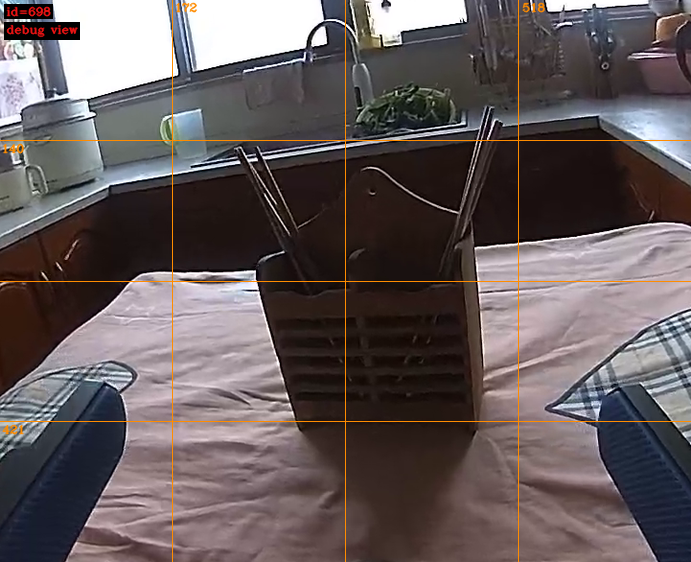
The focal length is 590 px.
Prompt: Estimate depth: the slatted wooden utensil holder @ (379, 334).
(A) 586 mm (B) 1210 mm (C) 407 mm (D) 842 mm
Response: (C) 407 mm

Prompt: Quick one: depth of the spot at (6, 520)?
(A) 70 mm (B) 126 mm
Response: (A) 70 mm

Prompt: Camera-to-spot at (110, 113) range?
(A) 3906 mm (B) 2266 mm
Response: (B) 2266 mm

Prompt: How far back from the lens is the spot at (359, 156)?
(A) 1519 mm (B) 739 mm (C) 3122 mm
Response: (A) 1519 mm

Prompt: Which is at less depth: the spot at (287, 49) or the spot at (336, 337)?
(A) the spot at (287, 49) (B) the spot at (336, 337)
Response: (B) the spot at (336, 337)

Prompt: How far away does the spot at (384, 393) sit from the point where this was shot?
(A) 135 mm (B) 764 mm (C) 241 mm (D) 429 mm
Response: (D) 429 mm

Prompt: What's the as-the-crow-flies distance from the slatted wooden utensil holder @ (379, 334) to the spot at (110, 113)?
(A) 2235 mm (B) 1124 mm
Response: (A) 2235 mm

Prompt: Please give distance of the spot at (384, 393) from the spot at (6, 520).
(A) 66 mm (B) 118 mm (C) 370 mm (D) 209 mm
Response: (C) 370 mm

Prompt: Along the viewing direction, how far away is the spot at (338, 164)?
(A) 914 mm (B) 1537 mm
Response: (B) 1537 mm

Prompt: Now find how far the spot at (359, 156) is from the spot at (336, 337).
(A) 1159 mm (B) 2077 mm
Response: (A) 1159 mm

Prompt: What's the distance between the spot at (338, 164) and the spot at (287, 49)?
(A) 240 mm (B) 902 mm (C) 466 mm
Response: (B) 902 mm

